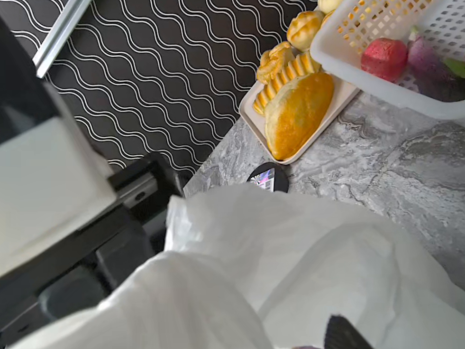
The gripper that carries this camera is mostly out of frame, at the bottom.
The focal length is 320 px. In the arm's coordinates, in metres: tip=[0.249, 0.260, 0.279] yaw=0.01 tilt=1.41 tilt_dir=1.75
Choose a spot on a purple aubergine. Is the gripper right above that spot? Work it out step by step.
Purple aubergine: at (440, 84)
Spot straight below the gripper: (213, 335)
Error right in the image ~ 0.124 m
Error up in the image ~ 0.255 m
Image right, in the arm's axes = (cos(yaw), sin(yaw)) = (cos(0.01), sin(0.01)) = (1.000, 0.010)
Image up, in the arm's axes = (-sin(yaw), cos(yaw)) = (-0.010, 1.000)
Move = error right * image right + error up * image up = 0.124 * (1.000, 0.010) + 0.255 * (-0.010, 1.000) = (0.121, 0.256) m
Goal = tip + move = (0.249, 0.260) + (0.121, 0.256) = (0.370, 0.516) m
Length of the move = sqrt(0.121**2 + 0.256**2) = 0.283 m
Lined up (within 0.02 m)? 0.283 >= 0.02, so no
